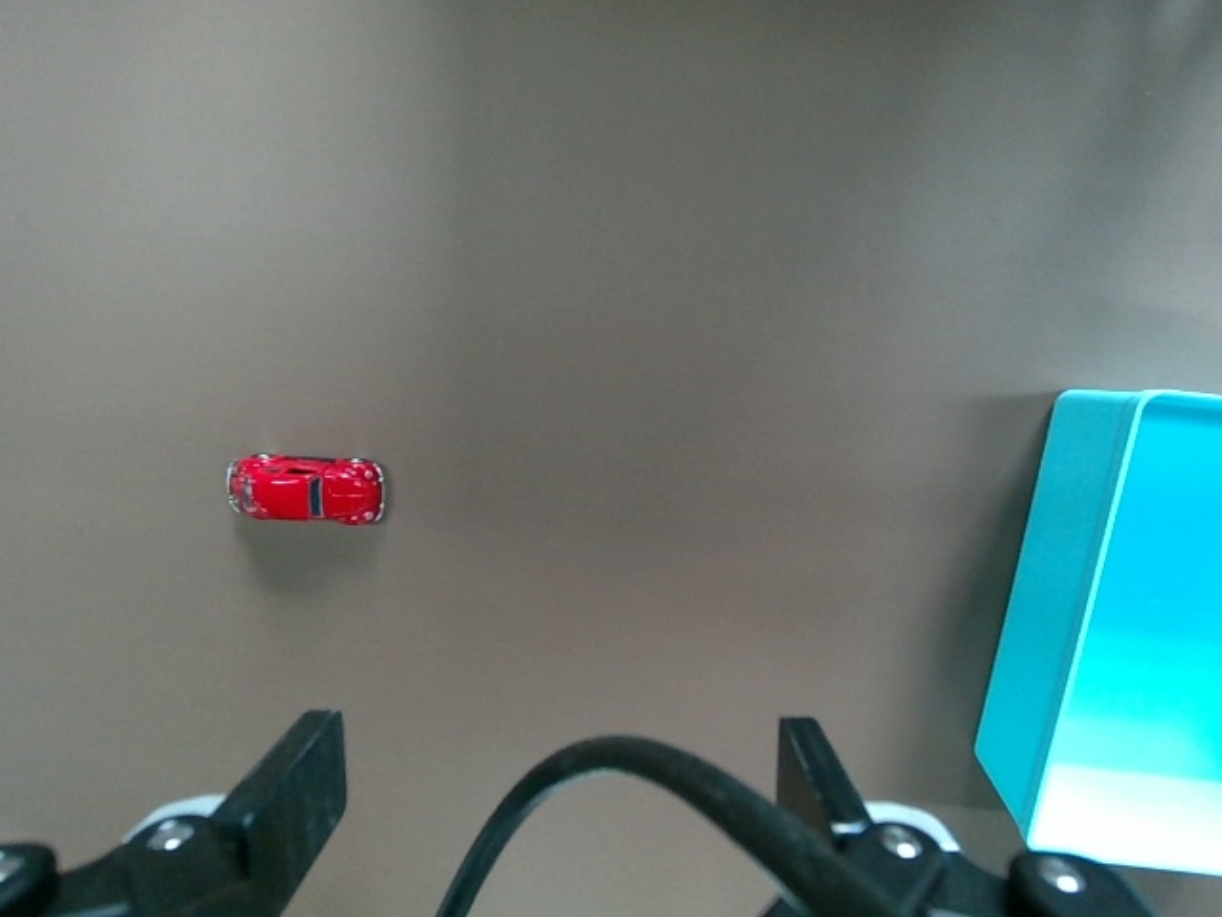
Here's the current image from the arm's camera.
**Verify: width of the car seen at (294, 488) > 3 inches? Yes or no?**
No.

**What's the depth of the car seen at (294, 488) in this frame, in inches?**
18.7 inches.

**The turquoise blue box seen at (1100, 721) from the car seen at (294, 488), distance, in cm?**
59.1 centimetres.

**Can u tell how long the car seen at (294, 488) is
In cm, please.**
10.6 centimetres.

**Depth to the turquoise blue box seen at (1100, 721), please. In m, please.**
0.536 metres.

